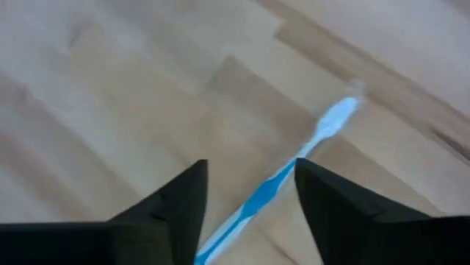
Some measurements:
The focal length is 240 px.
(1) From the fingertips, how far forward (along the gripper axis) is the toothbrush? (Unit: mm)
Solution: The toothbrush: 69mm.
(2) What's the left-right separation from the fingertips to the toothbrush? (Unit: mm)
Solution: 60mm to the right to line up with the toothbrush.
